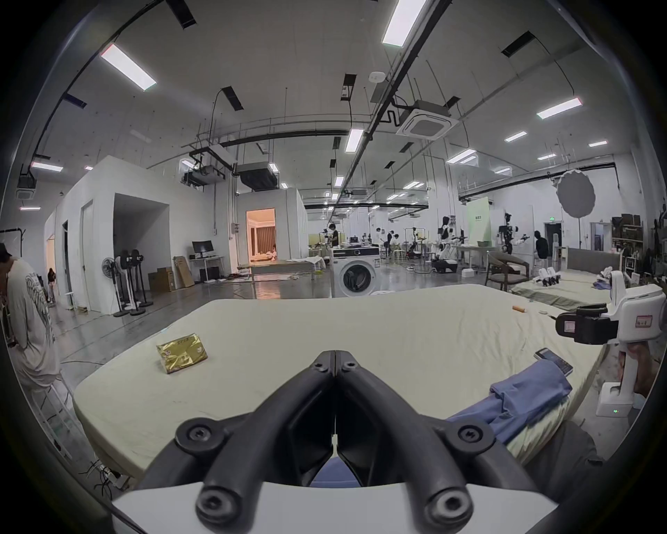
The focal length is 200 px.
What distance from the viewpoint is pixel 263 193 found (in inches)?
264.44

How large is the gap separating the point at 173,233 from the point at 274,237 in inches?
146.59

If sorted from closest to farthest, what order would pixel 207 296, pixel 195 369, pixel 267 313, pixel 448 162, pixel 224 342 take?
pixel 195 369, pixel 224 342, pixel 267 313, pixel 207 296, pixel 448 162

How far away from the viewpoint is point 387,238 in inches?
323.80

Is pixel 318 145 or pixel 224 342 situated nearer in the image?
pixel 224 342

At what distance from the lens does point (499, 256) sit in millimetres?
2147

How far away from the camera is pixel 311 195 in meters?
9.216

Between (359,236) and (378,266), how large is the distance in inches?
244.19

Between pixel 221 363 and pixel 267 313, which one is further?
pixel 267 313

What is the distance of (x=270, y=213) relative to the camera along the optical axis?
7.167 meters

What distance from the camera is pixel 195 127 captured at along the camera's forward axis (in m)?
4.407

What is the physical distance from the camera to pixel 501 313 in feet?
2.292

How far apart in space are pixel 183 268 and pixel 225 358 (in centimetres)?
542.3

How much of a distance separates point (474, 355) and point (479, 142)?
9681 millimetres

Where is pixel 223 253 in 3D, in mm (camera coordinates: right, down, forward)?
(-3785, -460, 6066)

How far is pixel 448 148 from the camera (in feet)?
21.000

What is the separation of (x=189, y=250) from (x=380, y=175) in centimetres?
880.6

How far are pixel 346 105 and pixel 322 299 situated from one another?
6341 mm

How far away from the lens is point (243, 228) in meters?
6.718

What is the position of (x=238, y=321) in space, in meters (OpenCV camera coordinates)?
(-0.456, 0.258, 0.847)

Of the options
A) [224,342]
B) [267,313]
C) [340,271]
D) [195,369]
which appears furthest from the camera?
[340,271]

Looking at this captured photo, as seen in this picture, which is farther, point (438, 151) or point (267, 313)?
point (438, 151)

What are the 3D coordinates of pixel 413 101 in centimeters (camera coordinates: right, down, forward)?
(233.8, -485.6, 410.3)
